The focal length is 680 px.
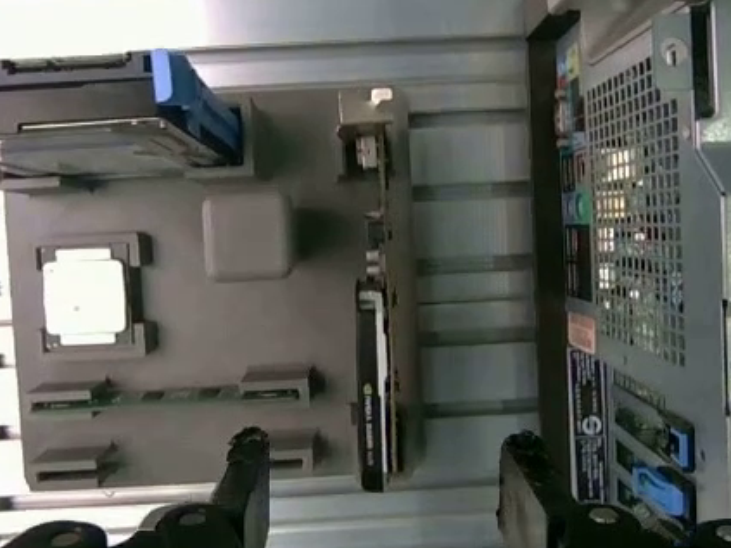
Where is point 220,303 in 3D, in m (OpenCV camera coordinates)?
(-0.078, 0.016, 0.366)

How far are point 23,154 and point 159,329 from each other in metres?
0.135

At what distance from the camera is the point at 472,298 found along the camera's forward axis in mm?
375

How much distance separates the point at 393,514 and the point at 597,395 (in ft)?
0.423

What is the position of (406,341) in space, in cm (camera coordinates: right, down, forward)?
(2.2, 3.6, 36.9)

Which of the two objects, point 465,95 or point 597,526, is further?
point 465,95

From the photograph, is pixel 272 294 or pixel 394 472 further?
pixel 272 294

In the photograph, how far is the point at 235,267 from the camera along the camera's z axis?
0.224m

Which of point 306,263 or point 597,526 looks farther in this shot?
point 306,263

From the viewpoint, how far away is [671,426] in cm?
24.0

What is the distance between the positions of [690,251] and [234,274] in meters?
0.151

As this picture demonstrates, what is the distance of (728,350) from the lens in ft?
0.682

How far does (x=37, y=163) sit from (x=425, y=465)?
9.82 inches

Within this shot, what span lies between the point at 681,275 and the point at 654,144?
5.1 centimetres

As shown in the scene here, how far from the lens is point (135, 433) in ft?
1.201

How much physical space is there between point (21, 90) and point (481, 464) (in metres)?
0.292

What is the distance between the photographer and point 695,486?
0.230m

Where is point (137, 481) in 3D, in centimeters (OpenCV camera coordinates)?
(-12.3, 11.2, 36.8)

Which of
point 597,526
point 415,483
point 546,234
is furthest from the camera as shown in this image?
point 415,483

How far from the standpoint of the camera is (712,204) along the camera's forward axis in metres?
0.208

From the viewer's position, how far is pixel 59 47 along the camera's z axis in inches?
14.28

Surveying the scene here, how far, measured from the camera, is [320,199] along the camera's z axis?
1.195 ft

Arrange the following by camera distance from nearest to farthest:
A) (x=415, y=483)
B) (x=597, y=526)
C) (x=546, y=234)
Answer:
(x=597, y=526) → (x=546, y=234) → (x=415, y=483)
